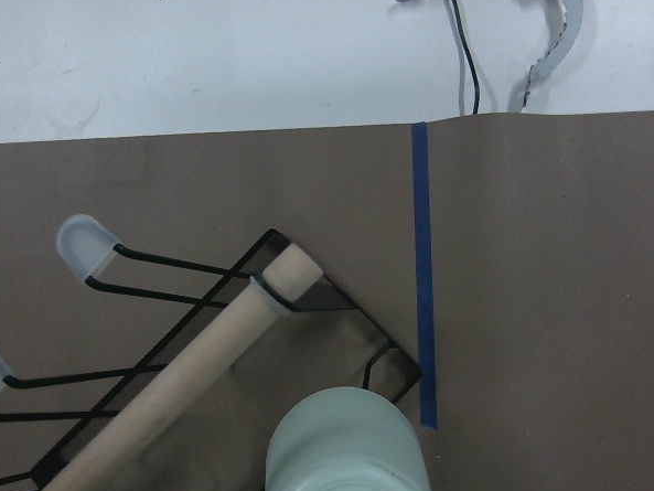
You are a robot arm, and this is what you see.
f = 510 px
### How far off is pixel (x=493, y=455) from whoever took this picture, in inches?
12.1

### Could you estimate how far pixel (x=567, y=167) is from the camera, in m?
0.324

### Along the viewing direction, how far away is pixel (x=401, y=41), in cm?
46.0

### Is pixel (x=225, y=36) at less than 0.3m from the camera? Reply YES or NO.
NO

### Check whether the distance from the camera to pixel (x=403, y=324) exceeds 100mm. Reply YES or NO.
YES

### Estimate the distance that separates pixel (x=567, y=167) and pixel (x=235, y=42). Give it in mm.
319

